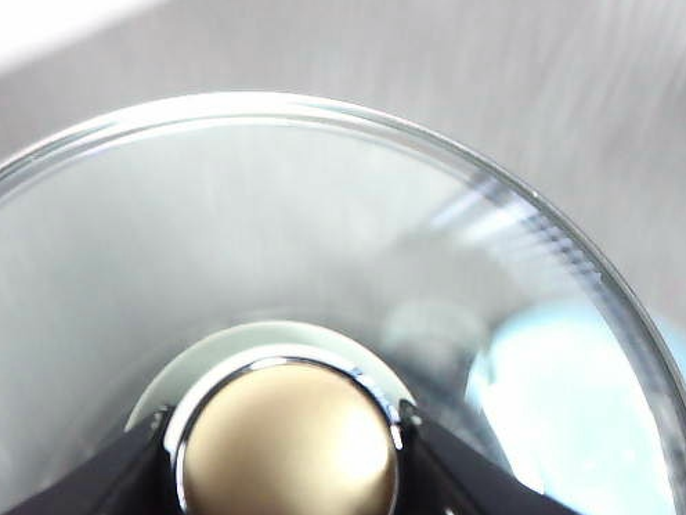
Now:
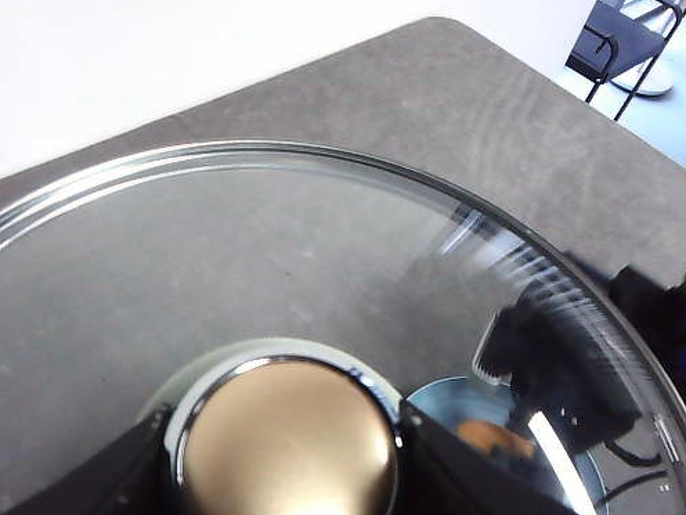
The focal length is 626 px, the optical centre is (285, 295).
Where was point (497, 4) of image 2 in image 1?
out of view
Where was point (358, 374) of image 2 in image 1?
moved
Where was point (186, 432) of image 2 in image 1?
moved
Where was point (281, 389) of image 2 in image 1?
moved
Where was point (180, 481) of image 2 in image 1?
moved
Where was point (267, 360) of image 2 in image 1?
moved
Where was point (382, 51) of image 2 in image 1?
out of view
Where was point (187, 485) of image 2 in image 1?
moved
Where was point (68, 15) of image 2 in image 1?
out of view
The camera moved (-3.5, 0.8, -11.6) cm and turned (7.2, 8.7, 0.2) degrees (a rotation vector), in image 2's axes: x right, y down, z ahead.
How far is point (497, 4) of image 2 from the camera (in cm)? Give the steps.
Match in image 1: out of view, so can't triangulate
Estimated depth ≈ 122.4 cm
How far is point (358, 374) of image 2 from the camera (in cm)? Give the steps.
Match in image 1: it moved, so can't triangulate
Estimated depth ≈ 11.2 cm
